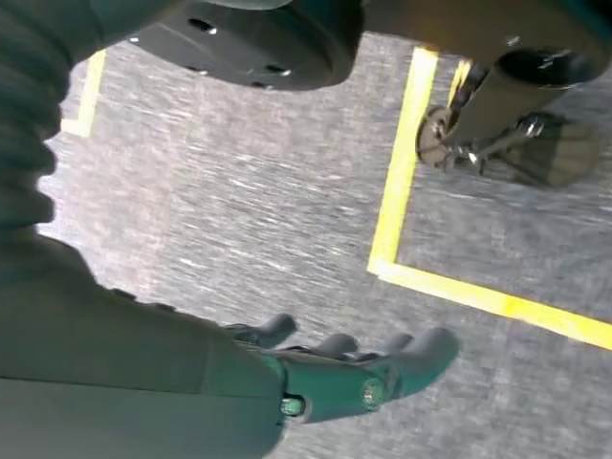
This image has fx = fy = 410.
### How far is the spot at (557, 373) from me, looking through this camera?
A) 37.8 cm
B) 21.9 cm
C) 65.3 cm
A) 37.8 cm

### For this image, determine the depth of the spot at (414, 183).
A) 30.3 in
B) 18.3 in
B) 18.3 in

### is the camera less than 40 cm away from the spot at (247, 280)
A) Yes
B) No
B) No

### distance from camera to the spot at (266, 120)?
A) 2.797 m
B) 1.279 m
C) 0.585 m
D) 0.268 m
C) 0.585 m

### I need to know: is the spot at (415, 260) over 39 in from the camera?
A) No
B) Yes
A) No

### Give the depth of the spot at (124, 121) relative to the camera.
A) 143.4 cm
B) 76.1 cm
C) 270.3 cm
B) 76.1 cm

